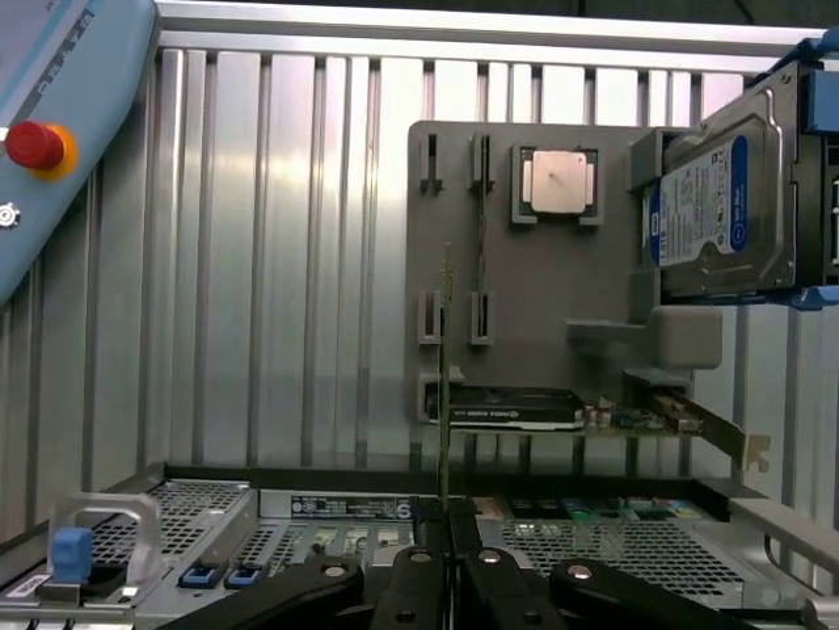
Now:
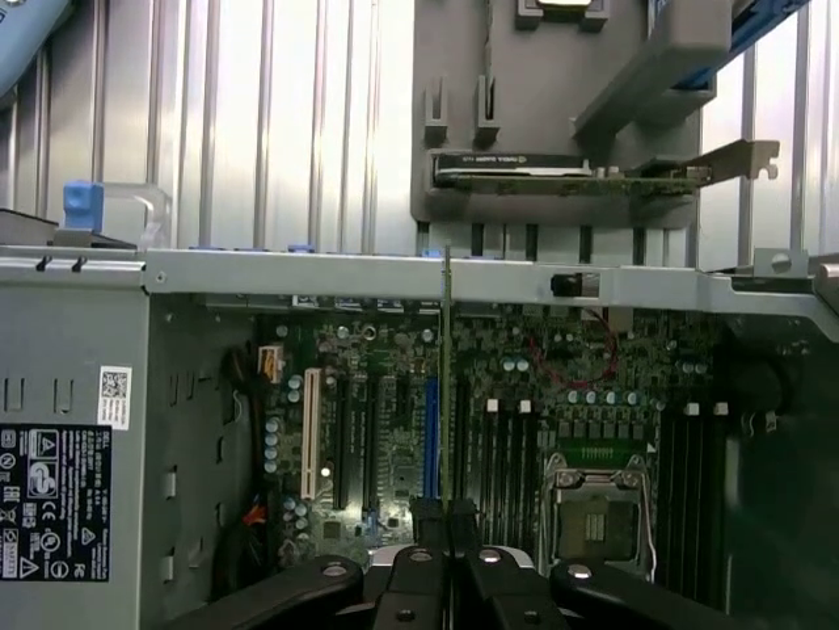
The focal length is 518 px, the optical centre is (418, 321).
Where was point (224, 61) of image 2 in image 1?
[216, 262]
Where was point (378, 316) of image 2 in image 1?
hidden
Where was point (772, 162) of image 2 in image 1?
[762, 455]
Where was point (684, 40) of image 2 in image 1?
[676, 359]
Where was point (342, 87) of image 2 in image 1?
[335, 289]
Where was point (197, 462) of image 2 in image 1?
out of view
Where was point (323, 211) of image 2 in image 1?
[316, 415]
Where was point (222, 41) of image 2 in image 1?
[214, 242]
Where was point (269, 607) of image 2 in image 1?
on the gripper
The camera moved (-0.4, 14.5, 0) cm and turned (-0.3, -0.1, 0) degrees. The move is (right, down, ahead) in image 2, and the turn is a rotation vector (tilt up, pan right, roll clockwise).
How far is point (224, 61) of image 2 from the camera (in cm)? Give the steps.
Same point in image 1: (216, 262)
Lens distortion: small
Without the rotation = (216, 262) rotated by (0.3, 0.1, 0) degrees = (217, 259)
Disparity in y = 259 - 61 = 198 px
Pixels from centre = 259 - 321 = -62 px
Depth = (focal length * move down - pixels from centre * move ahead) / disparity = (518 * 14.5 - (-62) * 0) / 198 = (7511 - 0) / 198 = 7511 / 198 = 37.9 cm
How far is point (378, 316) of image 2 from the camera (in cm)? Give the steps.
Same point in image 1: hidden, so can't triangulate
Depth ≈ 35.6 cm
